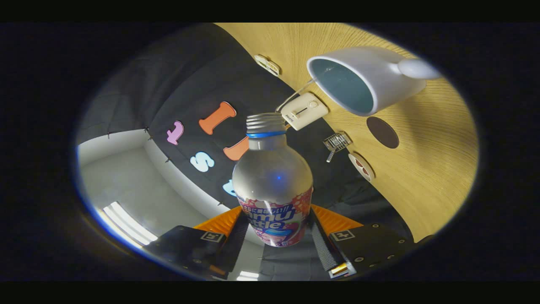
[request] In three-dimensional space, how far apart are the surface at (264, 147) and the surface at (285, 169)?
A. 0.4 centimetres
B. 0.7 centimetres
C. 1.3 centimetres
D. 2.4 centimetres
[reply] D
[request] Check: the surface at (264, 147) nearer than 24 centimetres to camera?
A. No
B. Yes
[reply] B
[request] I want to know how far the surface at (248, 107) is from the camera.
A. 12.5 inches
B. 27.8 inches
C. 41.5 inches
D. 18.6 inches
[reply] B
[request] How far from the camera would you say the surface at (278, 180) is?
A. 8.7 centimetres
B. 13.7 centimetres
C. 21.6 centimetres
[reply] A
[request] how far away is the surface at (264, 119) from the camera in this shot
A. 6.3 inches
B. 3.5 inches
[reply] B
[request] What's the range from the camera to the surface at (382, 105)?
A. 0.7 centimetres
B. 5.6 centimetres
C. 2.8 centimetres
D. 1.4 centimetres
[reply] B
